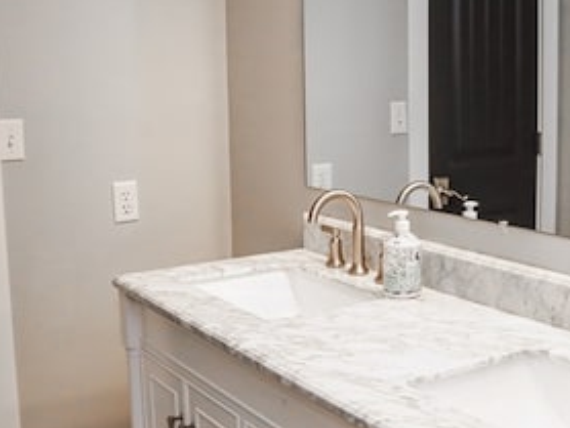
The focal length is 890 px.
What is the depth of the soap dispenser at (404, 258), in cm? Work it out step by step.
Edge pixels: (401, 209), (401, 296)
Physical span: about 19.5 cm
Apparent span = 296 - 209 = 87 px
Depth = focal length * physical span / apparent span = 890 * 19.5 / 87 = 199.5 cm
